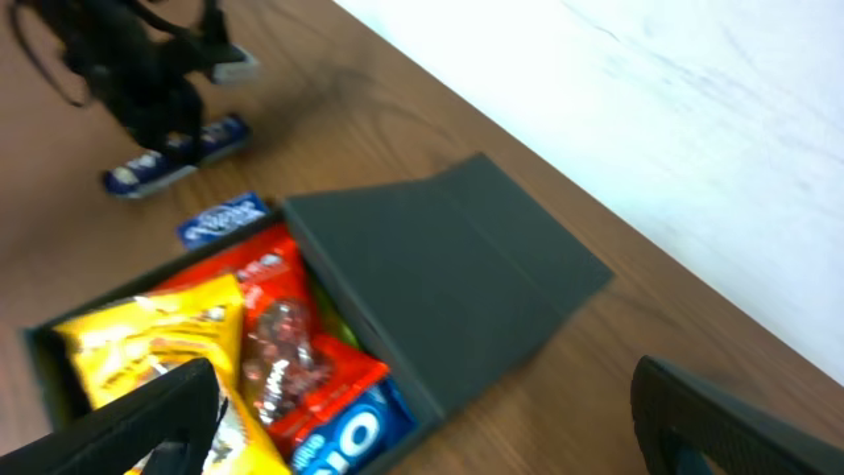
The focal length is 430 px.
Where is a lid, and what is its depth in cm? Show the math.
Position in the image: (455, 271)
Endpoints: (369, 189), (532, 352)
Size in pixels = √((532 − 369)² + (352 − 189)²) = 231 px
Real size ≈ 20.5 cm
Depth = focal length × real size ÷ size in pixels = 430 × 20.5 ÷ 231 = 38.2 cm
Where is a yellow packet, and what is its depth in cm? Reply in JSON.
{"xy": [145, 335], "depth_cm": 27.6}
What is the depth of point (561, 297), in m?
0.402
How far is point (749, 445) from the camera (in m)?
0.061
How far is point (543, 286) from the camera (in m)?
0.407
